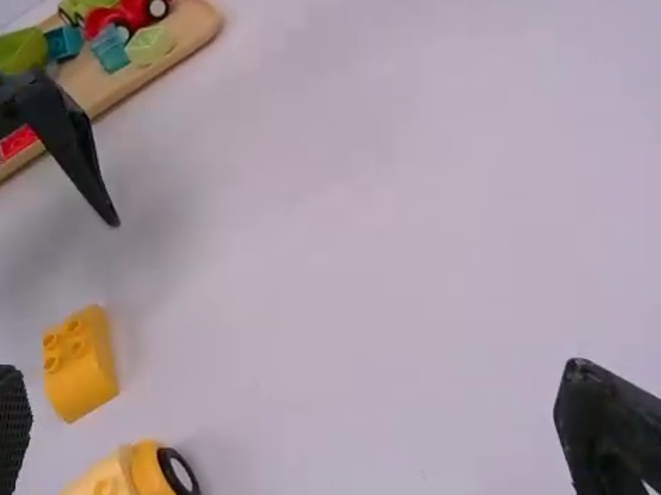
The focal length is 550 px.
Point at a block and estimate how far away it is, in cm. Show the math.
Location: (77, 354)
Edges: (70, 315), (85, 412)
Apparent size = √((85 − 70)² + (412 − 315)²) = 98 px
Actual size ≈ 5.4 cm
Distance from the camera = focal length × actual size ÷ apparent size = 550 × 5.4 ÷ 98 = 30.3 cm
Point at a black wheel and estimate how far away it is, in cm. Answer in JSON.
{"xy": [177, 471], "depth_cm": 24.5}
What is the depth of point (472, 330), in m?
0.249
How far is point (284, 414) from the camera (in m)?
0.256
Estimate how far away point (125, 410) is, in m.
0.288
